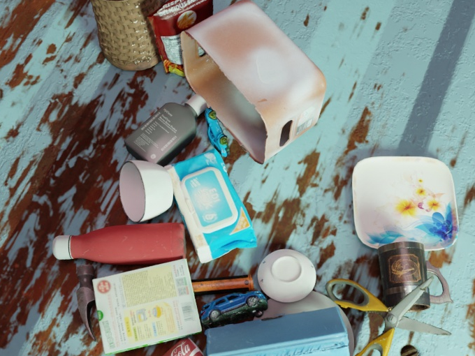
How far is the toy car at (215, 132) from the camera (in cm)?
124.5
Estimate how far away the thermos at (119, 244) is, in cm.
115.4
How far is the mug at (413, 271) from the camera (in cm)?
110.3
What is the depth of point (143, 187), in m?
1.14
